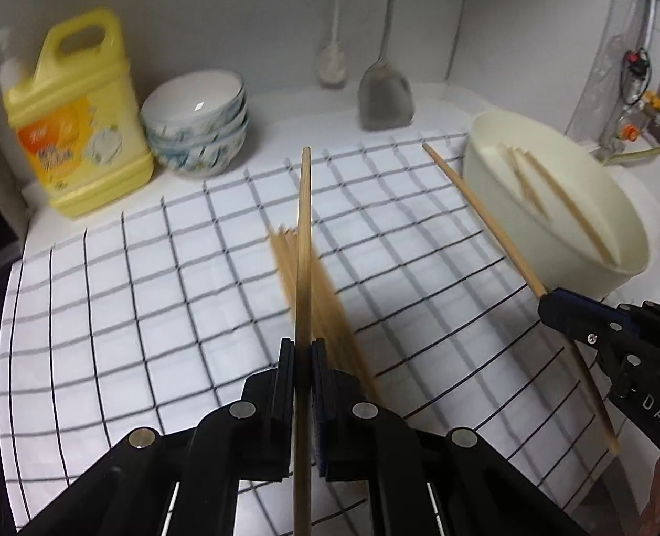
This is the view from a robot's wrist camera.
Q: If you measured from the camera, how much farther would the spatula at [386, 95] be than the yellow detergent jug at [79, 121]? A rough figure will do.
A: about 177 mm
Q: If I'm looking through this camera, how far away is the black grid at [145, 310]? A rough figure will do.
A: about 238 mm
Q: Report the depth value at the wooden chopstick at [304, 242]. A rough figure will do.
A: about 154 mm
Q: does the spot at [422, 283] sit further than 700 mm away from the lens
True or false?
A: false
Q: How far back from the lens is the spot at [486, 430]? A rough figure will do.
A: about 205 mm
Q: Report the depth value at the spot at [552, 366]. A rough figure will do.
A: about 240 mm
